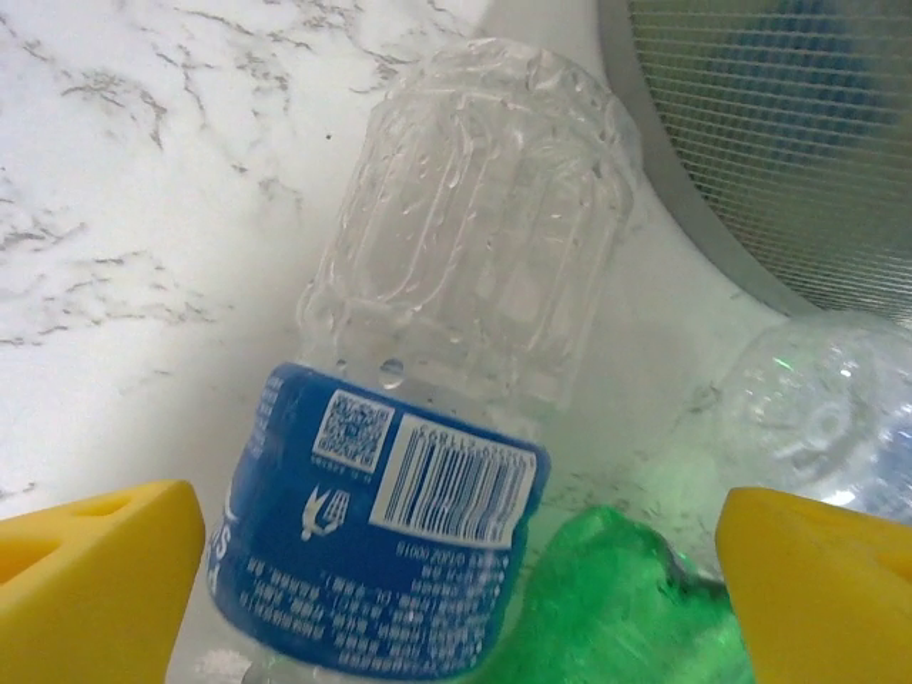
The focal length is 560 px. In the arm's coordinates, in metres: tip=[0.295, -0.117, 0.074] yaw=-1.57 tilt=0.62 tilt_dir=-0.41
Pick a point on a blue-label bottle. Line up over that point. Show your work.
Blue-label bottle: pixel (429, 429)
Going straight down, the gripper lands at: (459, 513)
Offset right in the image ~ -0.005 m
Offset up in the image ~ 0.015 m
Image right, in the arm's axes = (cos(yaw), sin(yaw)) = (cos(-1.57), sin(-1.57)) = (0.001, -1.000)
Image up, in the arm's axes = (-sin(yaw), cos(yaw)) = (1.000, 0.001)
Move = offset right * image right + offset up * image up = -0.005 * (0.001, -1.000) + 0.015 * (1.000, 0.001) = (0.015, 0.005) m
New position = tip + move = (0.295, -0.117) + (0.015, 0.005) = (0.310, -0.112) m
Distance to move = sqrt(0.015**2 + 0.005**2) = 0.016 m
Lined up to begin with (within 0.02 m)? 0.016 < 0.02, so yes
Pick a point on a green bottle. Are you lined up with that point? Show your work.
Green bottle: pixel (613, 606)
Going straight down, the gripper lands at: (459, 513)
Offset right in the image ~ 0.039 m
Offset up in the image ~ -0.026 m
Image right, in the arm's axes = (cos(yaw), sin(yaw)) = (cos(-1.57), sin(-1.57)) = (0.001, -1.000)
Image up, in the arm's axes = (-sin(yaw), cos(yaw)) = (1.000, 0.001)
Move = offset right * image right + offset up * image up = 0.039 * (0.001, -1.000) + (-0.026) * (1.000, 0.001) = (-0.026, -0.039) m
New position = tip + move = (0.295, -0.117) + (-0.026, -0.039) = (0.269, -0.156) m
Distance to move = sqrt((-0.026)**2 + (-0.039)**2) = 0.047 m
Lined up (within 0.02 m)? 0.047 >= 0.02, so no
